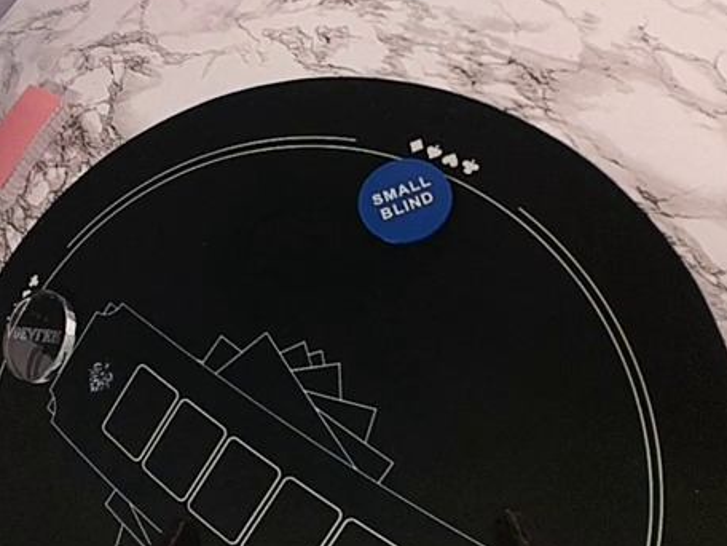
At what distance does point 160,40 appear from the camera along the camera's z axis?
15.42 inches

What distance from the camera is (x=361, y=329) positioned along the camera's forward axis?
0.265m

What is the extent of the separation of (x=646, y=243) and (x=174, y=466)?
26.3 centimetres

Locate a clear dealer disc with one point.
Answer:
(42, 342)

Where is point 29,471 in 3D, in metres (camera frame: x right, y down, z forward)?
(-0.202, 0.122, 0.278)

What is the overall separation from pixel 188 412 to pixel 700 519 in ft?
0.831

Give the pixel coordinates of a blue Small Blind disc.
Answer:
[402, 201]

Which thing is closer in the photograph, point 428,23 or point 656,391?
point 656,391

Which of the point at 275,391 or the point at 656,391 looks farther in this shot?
the point at 275,391

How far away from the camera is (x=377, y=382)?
0.254 meters

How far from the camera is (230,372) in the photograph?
0.892 ft

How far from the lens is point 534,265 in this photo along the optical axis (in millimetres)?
256

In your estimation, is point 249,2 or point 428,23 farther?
point 249,2

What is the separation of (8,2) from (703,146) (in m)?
0.746

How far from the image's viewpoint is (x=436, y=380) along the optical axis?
248 millimetres

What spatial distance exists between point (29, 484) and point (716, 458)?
1.217 feet

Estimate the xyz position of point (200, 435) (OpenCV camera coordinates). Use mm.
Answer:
(-83, 82, 263)

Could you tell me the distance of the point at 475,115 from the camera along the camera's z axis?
0.969 ft

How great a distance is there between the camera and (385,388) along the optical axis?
9.92 inches
